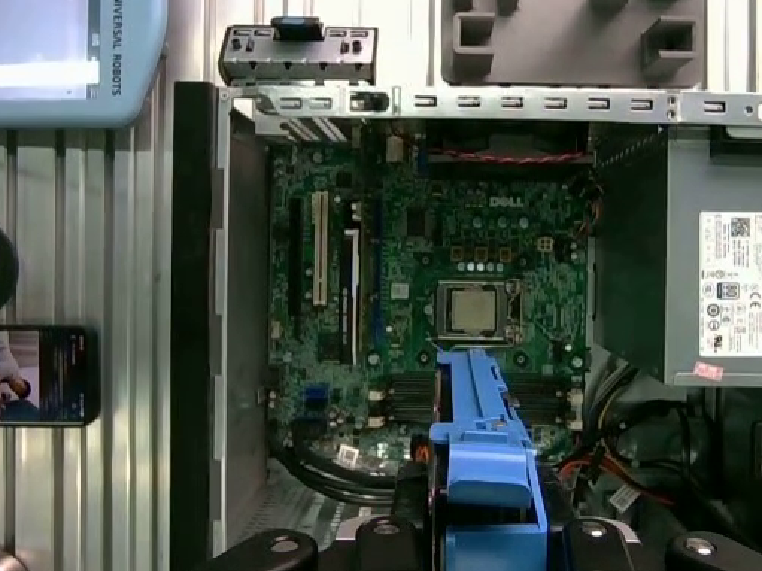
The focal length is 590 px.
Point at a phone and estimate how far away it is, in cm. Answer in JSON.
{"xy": [30, 374], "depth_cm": 46.0}
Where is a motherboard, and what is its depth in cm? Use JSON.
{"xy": [401, 263], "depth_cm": 45.5}
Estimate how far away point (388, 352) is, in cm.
45.5
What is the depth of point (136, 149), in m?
0.47
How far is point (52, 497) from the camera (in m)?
0.47
